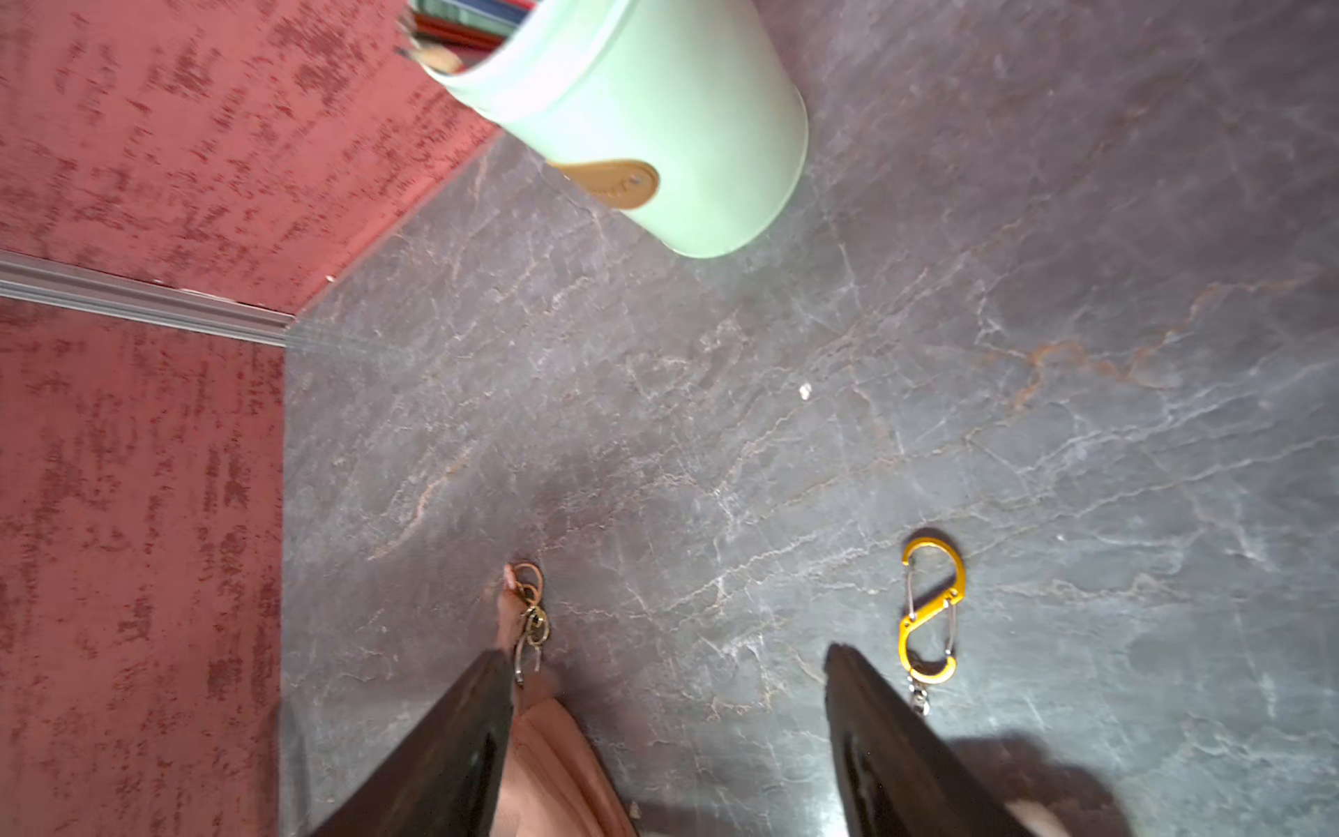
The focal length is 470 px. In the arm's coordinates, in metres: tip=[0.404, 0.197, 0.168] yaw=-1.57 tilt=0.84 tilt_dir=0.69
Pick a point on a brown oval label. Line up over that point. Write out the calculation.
Brown oval label: pixel (621, 181)
Where the gripper would land: (853, 572)
Gap right in the image ≈ -0.064 m
Gap up in the image ≈ 0.156 m
Image right, in the arm's axes = (cos(yaw), sin(yaw)) = (cos(-1.57), sin(-1.57)) = (0.001, -1.000)
Image up, in the arm's axes = (-sin(yaw), cos(yaw)) = (1.000, 0.001)
Move = gap right · image right + gap up · image up = -0.064 · (0.001, -1.000) + 0.156 · (1.000, 0.001) = (0.156, 0.064) m
Target = tip + move = (0.404, 0.197) + (0.156, 0.064) = (0.560, 0.261) m
Distance to move = √(0.156² + 0.064²) = 0.169 m
Lined up to begin with (within 0.02 m)? 0.169 ≥ 0.02, so no
